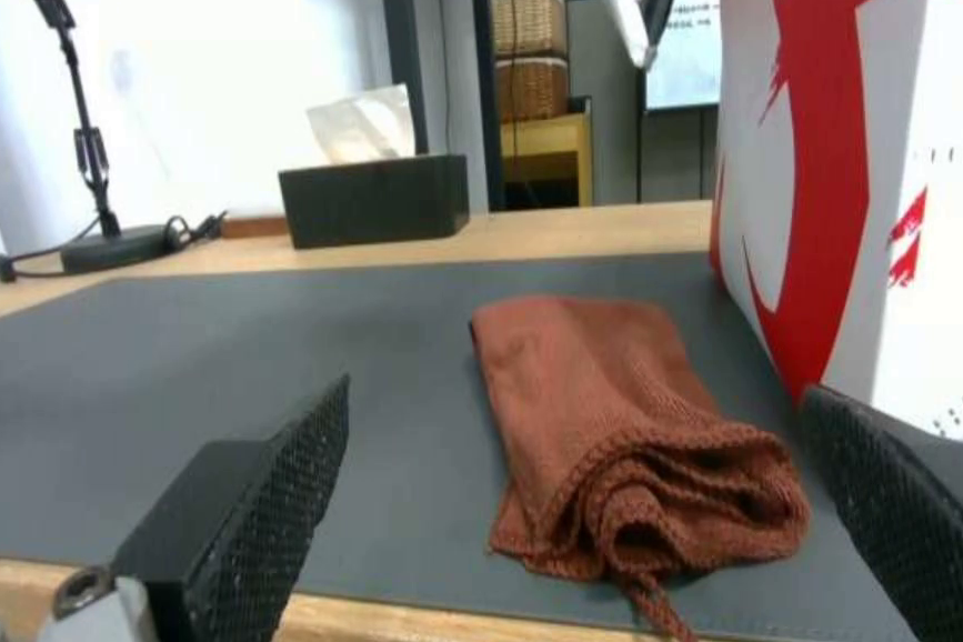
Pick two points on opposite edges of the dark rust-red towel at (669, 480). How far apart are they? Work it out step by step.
Actual size ≈ 15.1 cm
Edges: (485, 376), (794, 551)
Size in the image = √((794 - 485)² + (551 - 376)²) = 355 px
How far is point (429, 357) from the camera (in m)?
0.366
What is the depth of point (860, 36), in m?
0.176
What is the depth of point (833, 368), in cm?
20.2
